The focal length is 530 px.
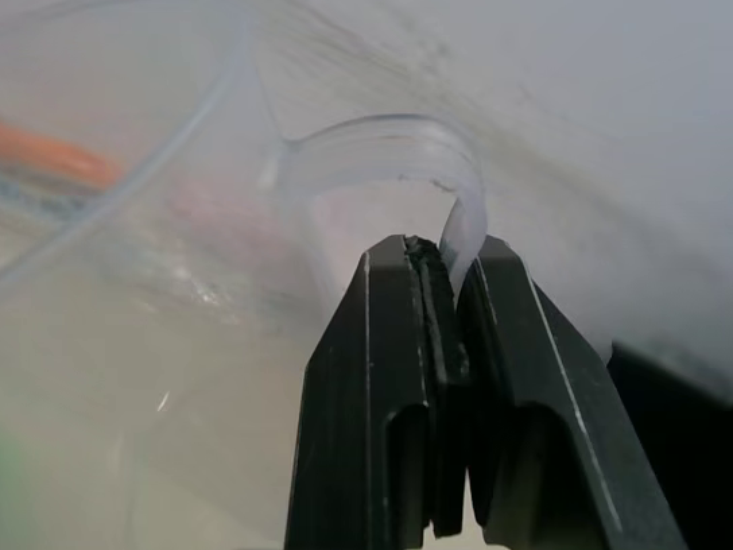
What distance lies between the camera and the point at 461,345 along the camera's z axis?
6.6cm

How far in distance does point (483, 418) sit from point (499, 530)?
0.056 feet

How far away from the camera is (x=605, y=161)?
49.2cm

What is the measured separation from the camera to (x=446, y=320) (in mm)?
68

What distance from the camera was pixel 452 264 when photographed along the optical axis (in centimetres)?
7.7

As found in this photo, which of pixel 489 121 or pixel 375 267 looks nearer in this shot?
pixel 375 267

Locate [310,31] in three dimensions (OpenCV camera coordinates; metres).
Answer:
(-0.049, -0.214, 0.454)

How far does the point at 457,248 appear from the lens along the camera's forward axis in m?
0.078

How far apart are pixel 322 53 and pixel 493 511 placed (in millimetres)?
459

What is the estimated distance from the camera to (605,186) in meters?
0.504

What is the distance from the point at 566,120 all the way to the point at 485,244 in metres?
0.455

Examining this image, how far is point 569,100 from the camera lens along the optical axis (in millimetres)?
468

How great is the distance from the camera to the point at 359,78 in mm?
474

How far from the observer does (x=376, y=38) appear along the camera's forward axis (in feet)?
1.523

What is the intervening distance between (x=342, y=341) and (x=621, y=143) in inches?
19.63

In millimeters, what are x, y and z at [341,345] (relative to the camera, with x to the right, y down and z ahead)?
(-3, 9, 65)

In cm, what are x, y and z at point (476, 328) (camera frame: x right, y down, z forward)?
(1.4, 0.7, 6.6)

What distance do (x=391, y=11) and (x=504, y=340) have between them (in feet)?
1.507
